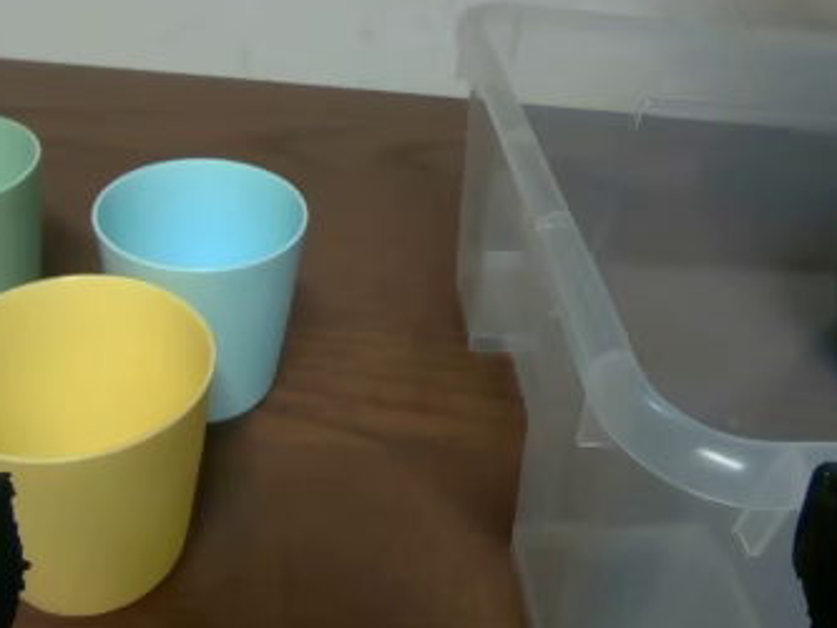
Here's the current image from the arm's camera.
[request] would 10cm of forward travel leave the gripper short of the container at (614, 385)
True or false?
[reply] False
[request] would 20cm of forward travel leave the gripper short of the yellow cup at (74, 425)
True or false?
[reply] False
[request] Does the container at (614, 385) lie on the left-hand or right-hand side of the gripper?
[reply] Right
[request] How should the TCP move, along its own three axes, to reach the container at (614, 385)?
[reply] 4.7cm to the right, 3.3cm down, 6.7cm forward
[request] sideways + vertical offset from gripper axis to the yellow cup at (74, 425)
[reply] 10.7cm to the left, 11.1cm down
